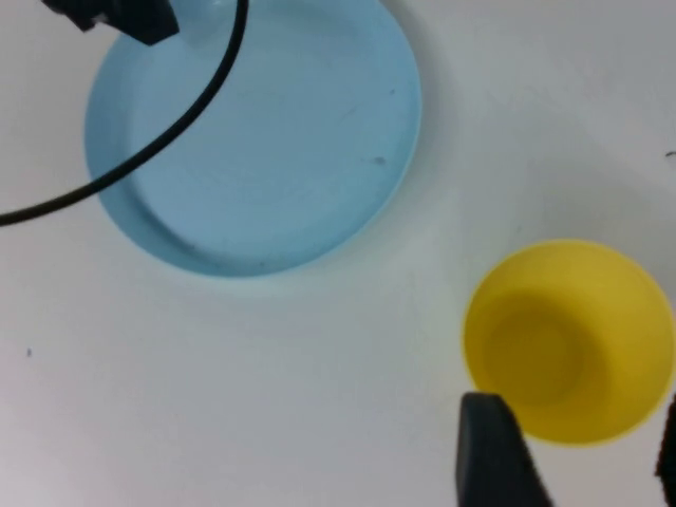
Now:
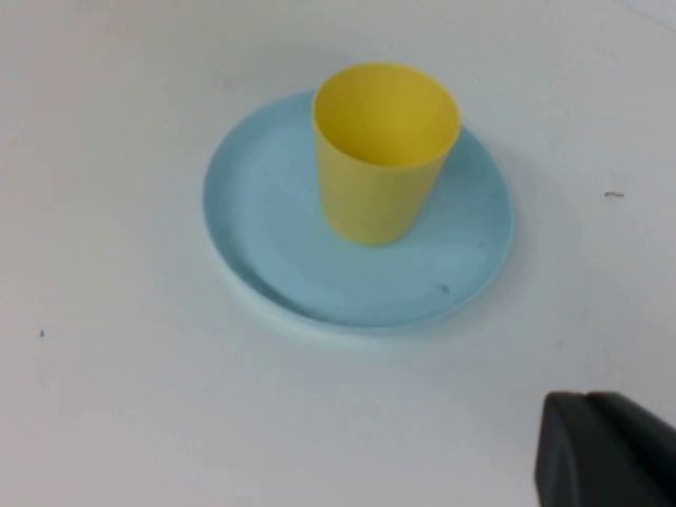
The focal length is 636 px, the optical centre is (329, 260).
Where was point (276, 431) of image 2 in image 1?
[244, 490]
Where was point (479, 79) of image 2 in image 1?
[508, 38]
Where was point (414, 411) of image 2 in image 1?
[380, 477]
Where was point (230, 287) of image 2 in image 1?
[206, 332]
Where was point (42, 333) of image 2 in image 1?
[38, 379]
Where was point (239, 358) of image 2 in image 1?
[212, 412]
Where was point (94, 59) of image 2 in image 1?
[72, 51]
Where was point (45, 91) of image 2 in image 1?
[27, 98]
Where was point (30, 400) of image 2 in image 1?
[31, 446]
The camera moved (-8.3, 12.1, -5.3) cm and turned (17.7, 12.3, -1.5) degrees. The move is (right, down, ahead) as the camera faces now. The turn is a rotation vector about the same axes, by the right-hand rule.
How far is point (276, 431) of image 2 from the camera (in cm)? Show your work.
In image 1: (244, 490)
Lens distortion: small
Corrected for the turn = (244, 490) rotated by (-17.7, -12.3, 1.5) degrees = (55, 770)
Shift in y = 770 − 431 = 339 px
Pixels from centre = 770 − 260 = 510 px
Depth = (focal length × move down − pixels from centre × move ahead) / shift = (636 × 12.1 − 510 × (-5.3)) / 339 = (7695.6 − (-2703)) / 339 = 10398.6 / 339 = 30.7 cm
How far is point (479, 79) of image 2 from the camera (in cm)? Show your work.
In image 1: (508, 38)
Lens distortion: small
Corrected for the turn = (508, 38) rotated by (-17.7, -12.3, 1.5) degrees = (363, 250)
Shift in y = 250 − 79 = 171 px
Pixels from centre = 250 − 260 = -10 px
Depth = (focal length × move down − pixels from centre × move ahead) / shift = (636 × 12.1 − (-10) × (-5.3)) / 171 = (7695.6 − 53) / 171 = 7642.6 / 171 = 44.7 cm
